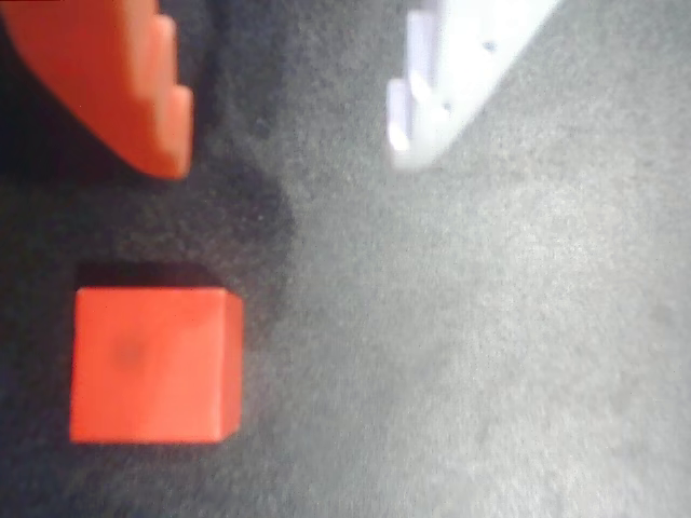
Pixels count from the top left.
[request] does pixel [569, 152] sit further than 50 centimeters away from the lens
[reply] No.
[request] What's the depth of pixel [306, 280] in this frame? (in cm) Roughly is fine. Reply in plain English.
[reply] In camera coordinates, pixel [306, 280] has a depth of 24 centimeters.
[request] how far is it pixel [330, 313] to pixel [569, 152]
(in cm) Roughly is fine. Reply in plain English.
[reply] distance from pixel [330, 313] to pixel [569, 152] is roughly 10 centimeters
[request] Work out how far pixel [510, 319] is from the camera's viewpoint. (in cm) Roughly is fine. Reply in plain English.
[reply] Pixel [510, 319] has a depth from the camera of 24 centimeters.
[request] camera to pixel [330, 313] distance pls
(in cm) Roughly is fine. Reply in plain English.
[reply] Pixel [330, 313] has a depth from the camera of 23 centimeters.
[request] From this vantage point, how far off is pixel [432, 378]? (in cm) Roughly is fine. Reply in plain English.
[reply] From the viewpoint of this photo, pixel [432, 378] is 23 centimeters away.
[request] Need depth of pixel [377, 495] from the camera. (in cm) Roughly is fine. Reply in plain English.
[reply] The depth of pixel [377, 495] is 23 centimeters.
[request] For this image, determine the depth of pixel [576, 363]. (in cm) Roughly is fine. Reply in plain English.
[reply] Relative to the camera, pixel [576, 363] sits at a depth of 24 centimeters.
